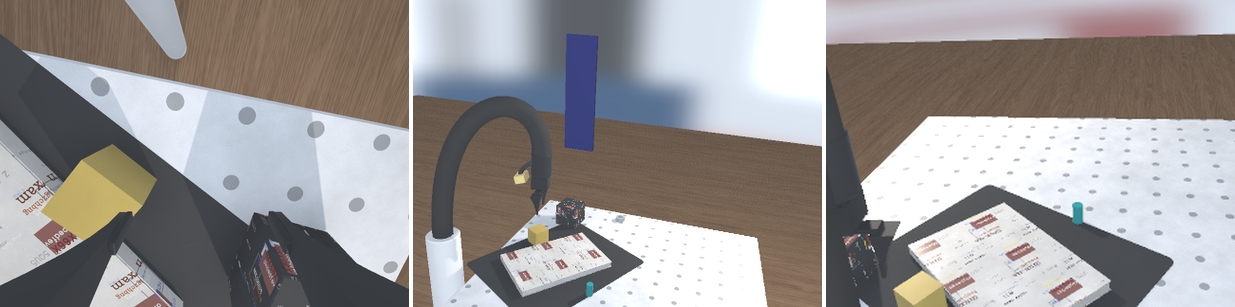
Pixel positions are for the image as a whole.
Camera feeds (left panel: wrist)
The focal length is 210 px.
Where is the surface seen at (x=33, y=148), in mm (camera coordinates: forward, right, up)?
(158, -127, 4)

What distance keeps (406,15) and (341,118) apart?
1.098 meters

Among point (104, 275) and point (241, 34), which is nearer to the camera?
point (104, 275)

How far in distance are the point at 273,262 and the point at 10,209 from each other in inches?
7.26

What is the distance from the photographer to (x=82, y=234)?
0.129m

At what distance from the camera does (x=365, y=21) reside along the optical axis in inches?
32.82

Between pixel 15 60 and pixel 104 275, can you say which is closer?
pixel 15 60

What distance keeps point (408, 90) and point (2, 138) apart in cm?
129.0

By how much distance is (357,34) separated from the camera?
2.772 feet

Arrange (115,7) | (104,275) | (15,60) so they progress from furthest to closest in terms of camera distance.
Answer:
(115,7) → (104,275) → (15,60)

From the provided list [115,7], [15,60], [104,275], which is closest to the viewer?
[15,60]

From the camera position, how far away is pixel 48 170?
16.1 centimetres

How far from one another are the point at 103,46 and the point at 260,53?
630mm

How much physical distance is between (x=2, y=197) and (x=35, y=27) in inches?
39.11

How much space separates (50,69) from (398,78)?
1214 millimetres

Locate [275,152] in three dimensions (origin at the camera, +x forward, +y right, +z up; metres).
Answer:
(0.162, 0.054, 0.001)

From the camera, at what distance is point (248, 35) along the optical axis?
2.758 ft

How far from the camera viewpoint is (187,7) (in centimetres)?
81.4

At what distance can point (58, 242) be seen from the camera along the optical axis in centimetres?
16.1

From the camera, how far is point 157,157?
16.1 cm

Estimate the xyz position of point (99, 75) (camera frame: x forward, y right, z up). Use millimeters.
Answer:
(146, -72, 54)

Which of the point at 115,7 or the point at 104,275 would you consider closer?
the point at 104,275

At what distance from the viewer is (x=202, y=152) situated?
161 mm
